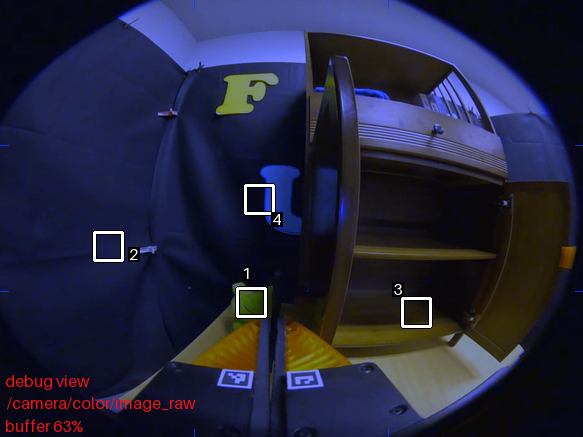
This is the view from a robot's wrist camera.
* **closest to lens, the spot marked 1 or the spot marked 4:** the spot marked 1
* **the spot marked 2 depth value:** 49 cm
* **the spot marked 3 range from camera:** 55 cm
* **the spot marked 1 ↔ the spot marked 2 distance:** 56 cm
